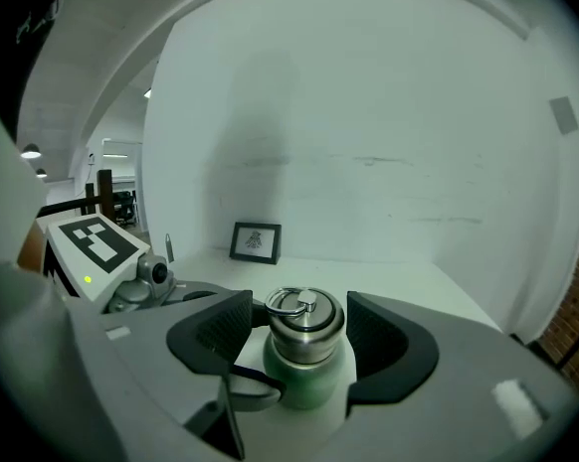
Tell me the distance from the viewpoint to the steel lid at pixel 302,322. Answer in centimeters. 9.7 centimeters.
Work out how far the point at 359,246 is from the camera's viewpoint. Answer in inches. 15.2 inches.
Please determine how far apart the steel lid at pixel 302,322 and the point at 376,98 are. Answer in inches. 18.8 inches.
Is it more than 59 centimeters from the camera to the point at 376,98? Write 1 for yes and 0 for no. 0
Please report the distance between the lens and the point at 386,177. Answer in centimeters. 31.7 centimeters.
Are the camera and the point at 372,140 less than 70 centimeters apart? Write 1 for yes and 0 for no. 1
